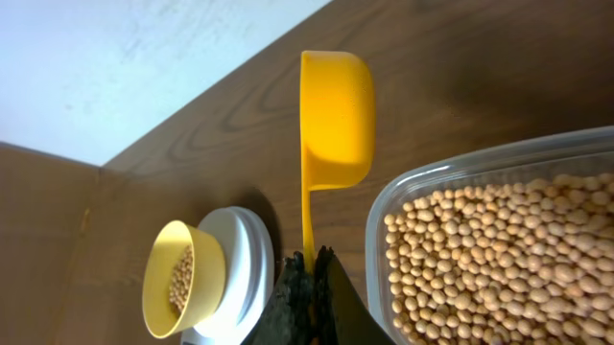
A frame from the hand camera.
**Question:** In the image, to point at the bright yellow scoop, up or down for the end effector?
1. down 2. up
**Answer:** 2

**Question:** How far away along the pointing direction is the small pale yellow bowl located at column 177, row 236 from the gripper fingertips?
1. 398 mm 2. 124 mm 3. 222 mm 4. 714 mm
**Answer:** 3

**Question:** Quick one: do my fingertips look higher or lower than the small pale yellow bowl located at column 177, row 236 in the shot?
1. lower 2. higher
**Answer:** 1

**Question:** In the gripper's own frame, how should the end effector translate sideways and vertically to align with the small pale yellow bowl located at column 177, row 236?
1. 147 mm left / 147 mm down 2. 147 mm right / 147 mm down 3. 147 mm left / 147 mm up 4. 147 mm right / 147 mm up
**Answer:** 1

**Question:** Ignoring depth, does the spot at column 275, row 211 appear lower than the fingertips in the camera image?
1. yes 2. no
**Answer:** 2

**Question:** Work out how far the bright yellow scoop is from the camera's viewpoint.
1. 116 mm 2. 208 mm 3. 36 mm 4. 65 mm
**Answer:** 1

